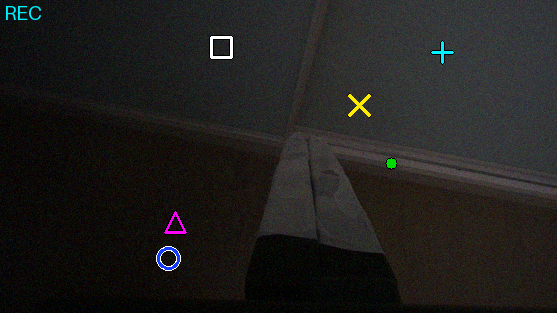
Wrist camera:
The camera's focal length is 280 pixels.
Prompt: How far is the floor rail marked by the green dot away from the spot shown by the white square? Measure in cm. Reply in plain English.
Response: Straight-line distance, the floor rail marked by the green dot to the spot shown by the white square: 53.5 cm.

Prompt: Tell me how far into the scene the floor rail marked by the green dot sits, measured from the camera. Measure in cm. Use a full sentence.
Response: The depth of the floor rail marked by the green dot is 75.4 cm.

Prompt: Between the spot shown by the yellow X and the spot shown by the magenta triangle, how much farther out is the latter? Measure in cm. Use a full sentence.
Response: The range offset of the spot shown by the magenta triangle beyond the spot shown by the yellow X is 12.8 cm.

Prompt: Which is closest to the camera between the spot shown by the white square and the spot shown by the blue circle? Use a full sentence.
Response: Out of the spot shown by the white square and the spot shown by the blue circle, closest to the camera is the spot shown by the white square.

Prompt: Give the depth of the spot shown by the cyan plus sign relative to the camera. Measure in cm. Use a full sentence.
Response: Seen from the camera, the spot shown by the cyan plus sign lies at a depth of 43.1 cm.

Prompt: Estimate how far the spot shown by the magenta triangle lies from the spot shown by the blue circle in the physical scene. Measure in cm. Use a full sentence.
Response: The vector from the spot shown by the blue circle to the spot shown by the magenta triangle has a length of 8.7 cm.

